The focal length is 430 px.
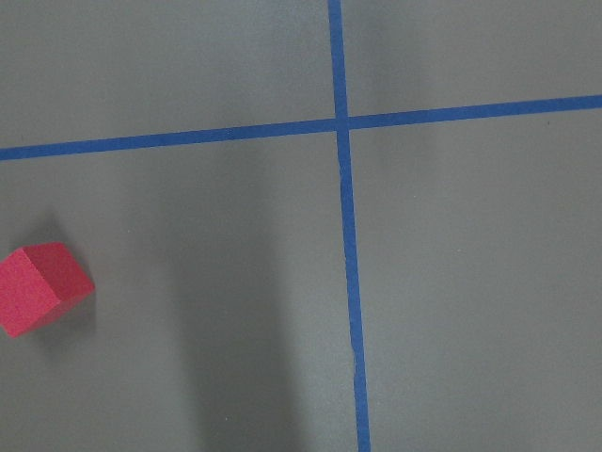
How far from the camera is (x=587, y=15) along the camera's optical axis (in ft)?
1.10

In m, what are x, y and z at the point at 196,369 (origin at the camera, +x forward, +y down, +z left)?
(0.365, 0.122, 0.089)

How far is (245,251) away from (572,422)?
300mm

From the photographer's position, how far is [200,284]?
0.36 metres

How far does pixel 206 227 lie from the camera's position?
359mm

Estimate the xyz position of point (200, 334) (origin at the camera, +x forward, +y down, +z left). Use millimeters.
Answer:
(364, 92, 84)

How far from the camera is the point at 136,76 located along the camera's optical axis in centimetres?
35.7

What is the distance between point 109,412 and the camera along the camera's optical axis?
37.2 cm

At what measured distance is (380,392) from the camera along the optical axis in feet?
1.17

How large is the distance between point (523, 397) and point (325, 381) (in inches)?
6.31

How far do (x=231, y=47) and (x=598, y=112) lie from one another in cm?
29.4

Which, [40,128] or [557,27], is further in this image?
[40,128]

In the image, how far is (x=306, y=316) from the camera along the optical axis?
1.174 feet

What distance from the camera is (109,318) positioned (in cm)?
36.8

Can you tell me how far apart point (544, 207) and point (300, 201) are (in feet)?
0.63

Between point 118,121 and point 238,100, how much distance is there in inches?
3.99

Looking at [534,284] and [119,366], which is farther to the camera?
[119,366]

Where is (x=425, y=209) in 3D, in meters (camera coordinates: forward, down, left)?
(0.348, -0.012, -0.100)

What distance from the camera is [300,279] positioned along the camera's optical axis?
0.36 metres

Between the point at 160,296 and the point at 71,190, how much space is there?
116 mm
